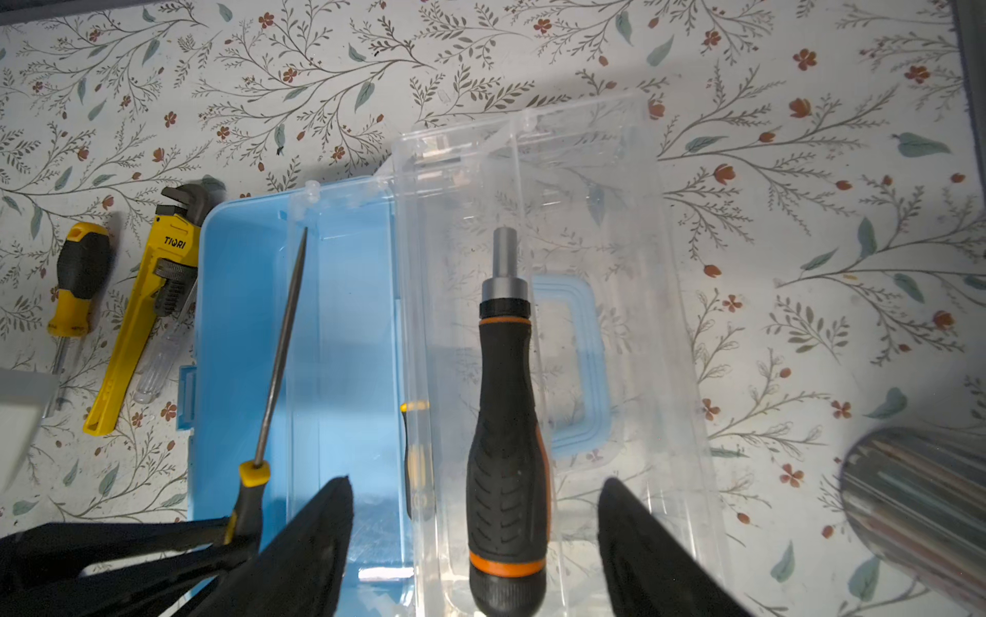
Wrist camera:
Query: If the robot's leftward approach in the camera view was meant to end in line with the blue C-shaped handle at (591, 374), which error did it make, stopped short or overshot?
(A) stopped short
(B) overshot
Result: (B) overshot
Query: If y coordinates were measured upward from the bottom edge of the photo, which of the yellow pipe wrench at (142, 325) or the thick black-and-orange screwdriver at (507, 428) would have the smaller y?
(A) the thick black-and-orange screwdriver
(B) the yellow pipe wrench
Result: (A) the thick black-and-orange screwdriver
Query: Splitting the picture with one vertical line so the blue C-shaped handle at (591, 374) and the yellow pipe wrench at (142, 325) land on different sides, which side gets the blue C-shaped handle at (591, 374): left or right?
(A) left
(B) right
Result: (B) right
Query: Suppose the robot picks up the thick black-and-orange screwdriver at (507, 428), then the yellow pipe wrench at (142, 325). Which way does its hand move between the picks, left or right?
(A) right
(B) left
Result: (B) left
